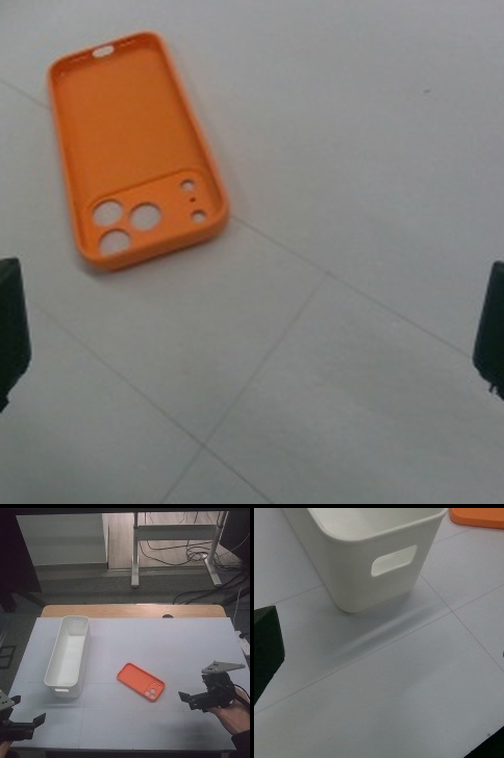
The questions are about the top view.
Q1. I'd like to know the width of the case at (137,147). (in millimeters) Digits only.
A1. 78

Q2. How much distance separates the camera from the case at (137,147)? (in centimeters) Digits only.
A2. 25.3

